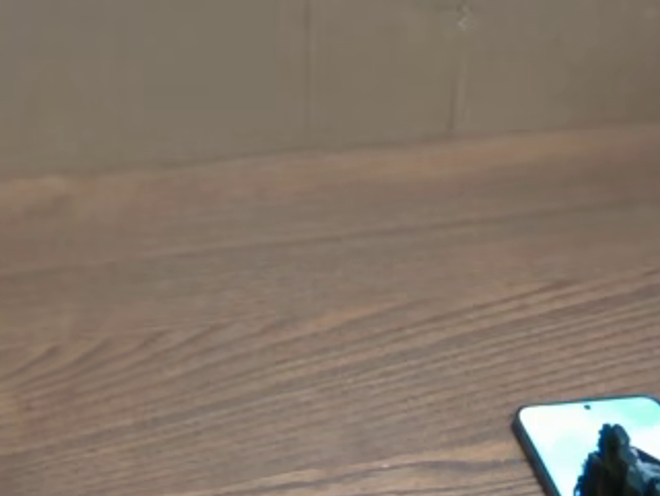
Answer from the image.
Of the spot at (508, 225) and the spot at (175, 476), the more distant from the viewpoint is the spot at (508, 225).
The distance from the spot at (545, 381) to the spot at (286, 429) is 14.3 centimetres.
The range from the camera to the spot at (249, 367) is 37.2 centimetres.
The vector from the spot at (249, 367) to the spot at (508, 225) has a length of 24.9 centimetres.
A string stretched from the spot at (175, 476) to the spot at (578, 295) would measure 27.7 centimetres.
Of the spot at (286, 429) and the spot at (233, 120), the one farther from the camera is the spot at (233, 120).
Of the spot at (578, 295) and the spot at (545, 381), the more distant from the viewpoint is the spot at (578, 295).
